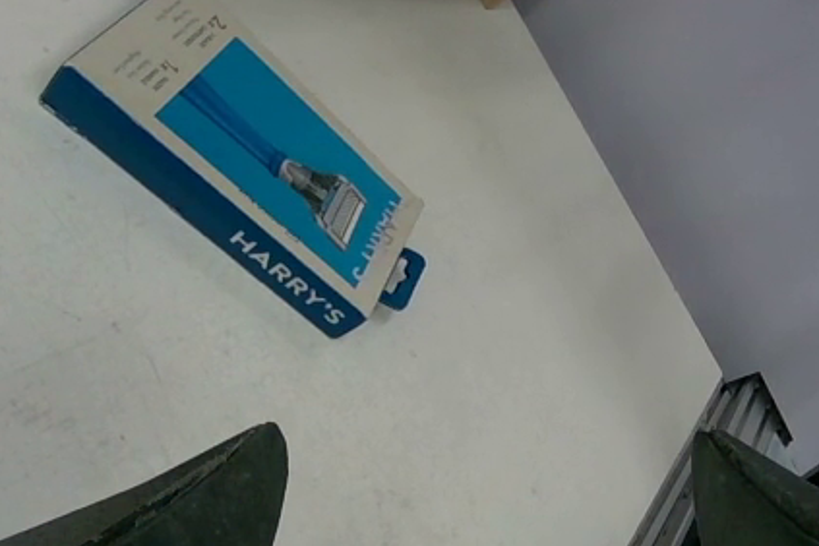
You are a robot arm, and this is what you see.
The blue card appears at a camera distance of 398 mm.
